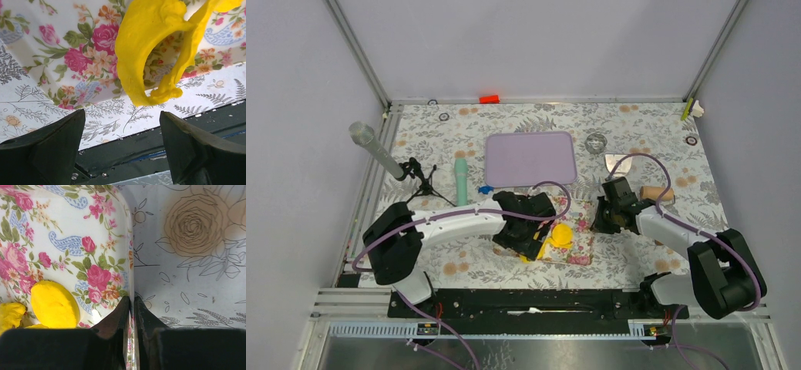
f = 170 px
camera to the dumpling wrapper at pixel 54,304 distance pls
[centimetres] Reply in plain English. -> Looking through the camera, the dumpling wrapper at pixel 54,304 is about 17.4 centimetres away.
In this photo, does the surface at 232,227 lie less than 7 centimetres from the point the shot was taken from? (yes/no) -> No
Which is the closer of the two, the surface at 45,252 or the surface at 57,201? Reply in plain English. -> Measured from the camera, the closer of the surface at 45,252 and the surface at 57,201 is the surface at 57,201.
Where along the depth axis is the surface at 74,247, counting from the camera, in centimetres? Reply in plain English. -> From the viewpoint of this photo, the surface at 74,247 is 14.4 centimetres away.
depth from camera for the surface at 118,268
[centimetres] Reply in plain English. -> The depth of the surface at 118,268 is 13.8 centimetres.
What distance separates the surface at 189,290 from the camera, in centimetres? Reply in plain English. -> The distance between the lens and the surface at 189,290 is 12.9 centimetres.
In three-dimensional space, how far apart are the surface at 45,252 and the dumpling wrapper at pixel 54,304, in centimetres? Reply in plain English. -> Straight-line distance, the surface at 45,252 to the dumpling wrapper at pixel 54,304: 5.4 centimetres.
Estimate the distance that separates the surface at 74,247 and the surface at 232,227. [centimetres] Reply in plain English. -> Taking depth into account, the surface at 74,247 and the surface at 232,227 are 11.9 centimetres apart.
